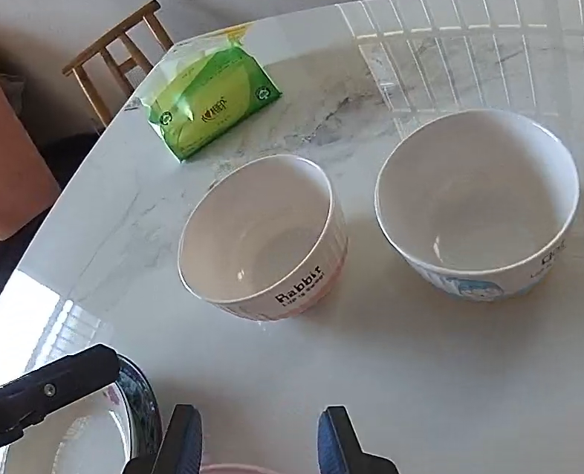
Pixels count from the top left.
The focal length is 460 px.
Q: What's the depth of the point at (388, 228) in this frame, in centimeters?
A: 24.1
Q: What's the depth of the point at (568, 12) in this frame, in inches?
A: 14.1
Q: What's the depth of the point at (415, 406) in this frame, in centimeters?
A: 23.5
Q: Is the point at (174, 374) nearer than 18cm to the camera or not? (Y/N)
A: N
